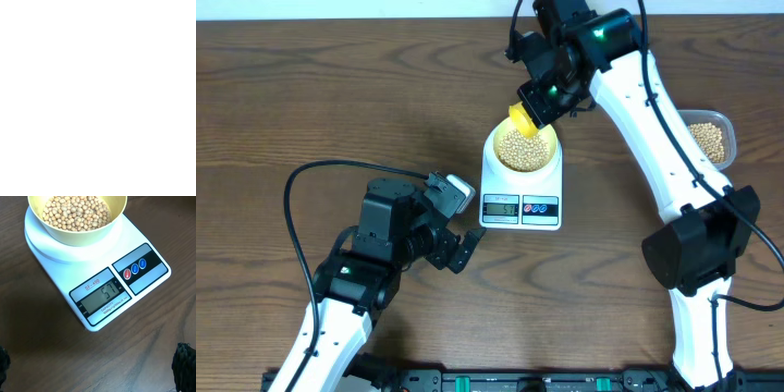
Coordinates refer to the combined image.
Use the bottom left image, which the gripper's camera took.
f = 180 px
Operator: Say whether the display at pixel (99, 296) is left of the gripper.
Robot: no
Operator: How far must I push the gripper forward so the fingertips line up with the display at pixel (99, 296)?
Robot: around 14.0 centimeters
